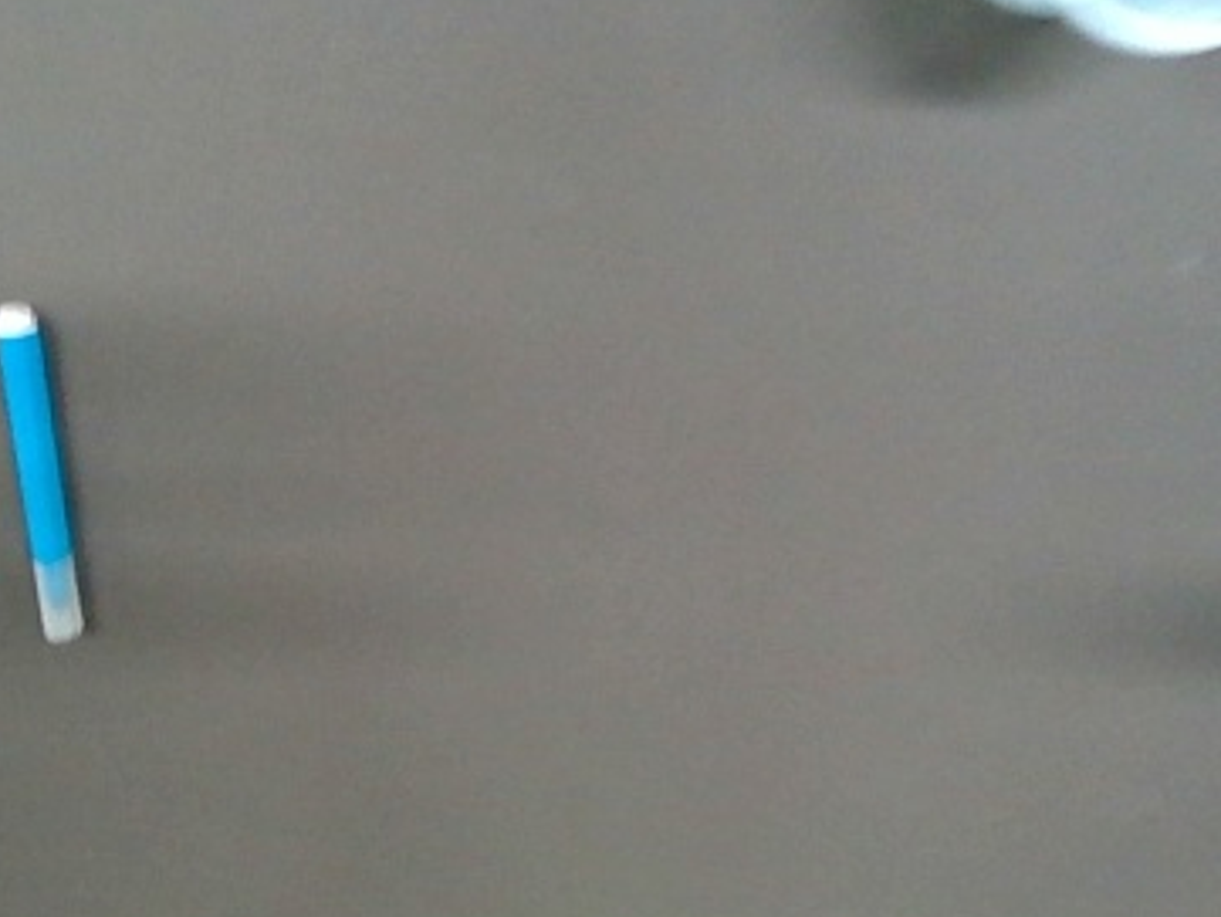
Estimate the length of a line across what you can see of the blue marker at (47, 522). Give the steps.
True size ≈ 13.6 cm
Endpoints: (13, 307), (66, 641)
Size in pixels = sqrt((66 - 13)^2 + (641 - 307)^2) = 338 px
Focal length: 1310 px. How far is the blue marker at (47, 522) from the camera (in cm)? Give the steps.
Distance = focal length * true size / size in pixels = 1310 * 13.6 / 338 = 52.7 cm
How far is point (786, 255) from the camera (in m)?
0.460
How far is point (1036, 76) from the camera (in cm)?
42.9
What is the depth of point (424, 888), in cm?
60.5
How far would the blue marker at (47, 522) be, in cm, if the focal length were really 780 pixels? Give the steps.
Distance = focal length * true size / size in pixels = 780 * 13.6 / 338 = 31.4 cm
